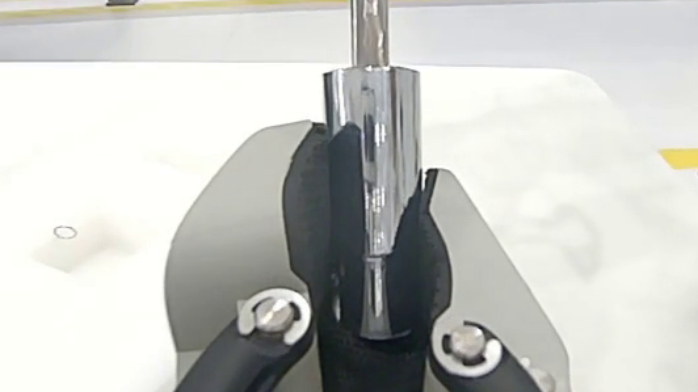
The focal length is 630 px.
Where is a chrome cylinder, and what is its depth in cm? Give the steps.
Position in the image: (373, 109)
Edges: (372, 67), (376, 338)
Size in pixels = √((376 - 372)² + (338 - 67)²) = 271 px
Physical size ≈ 5.0 cm
Depth = focal length × physical size / size in pixels = 630 × 5.0 / 271 = 11.6 cm
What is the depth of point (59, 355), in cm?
23.0
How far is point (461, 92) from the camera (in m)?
0.539
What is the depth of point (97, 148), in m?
0.367
